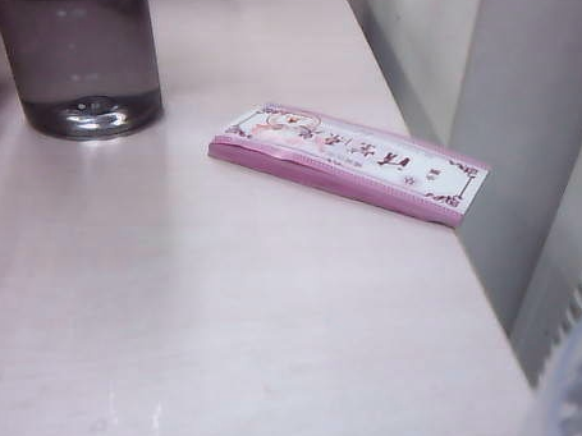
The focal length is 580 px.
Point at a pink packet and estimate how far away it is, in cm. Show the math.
Pixel: (348, 161)
Edge pixels: (231, 124), (475, 197)
Apparent size = √((475 - 231)² + (197 - 124)²) = 255 px
Physical size ≈ 13.0 cm
Distance = focal length × physical size / apparent size = 580 × 13.0 / 255 = 29.6 cm
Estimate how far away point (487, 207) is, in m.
0.382
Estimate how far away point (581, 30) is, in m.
0.307
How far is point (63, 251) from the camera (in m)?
0.230
